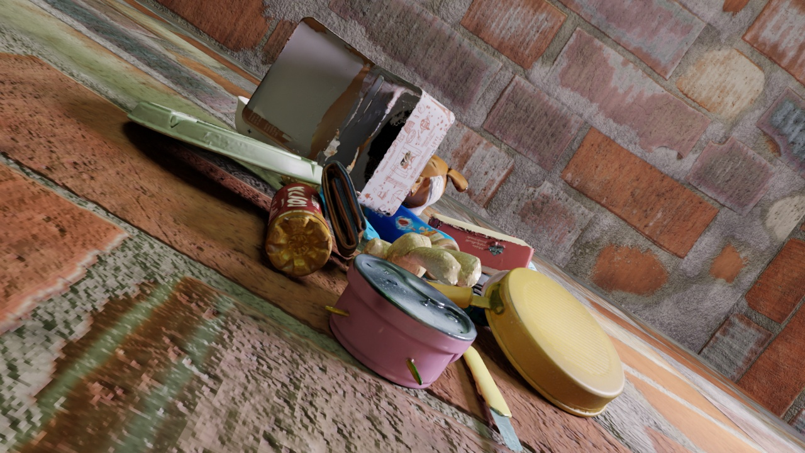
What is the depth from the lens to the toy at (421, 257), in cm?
57.6
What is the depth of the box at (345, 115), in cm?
81.9
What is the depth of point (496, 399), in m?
0.513
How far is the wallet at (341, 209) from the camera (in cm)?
61.8
